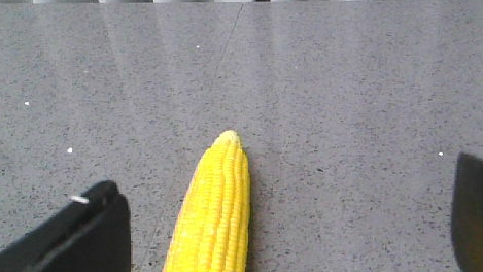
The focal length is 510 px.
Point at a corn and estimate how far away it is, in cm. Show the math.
Location: (209, 246)
Endpoints: (174, 230), (248, 235)
Size in the image = sqrt((248 - 174)^2 + (235 - 230)^2) = 74 px
Actual size: about 4.9 cm
Depth = focal length * actual size / size in the image = 510 * 4.9 / 74 = 33.8 cm
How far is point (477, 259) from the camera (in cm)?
10.6
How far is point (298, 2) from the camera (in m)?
0.75
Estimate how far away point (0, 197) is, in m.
0.42
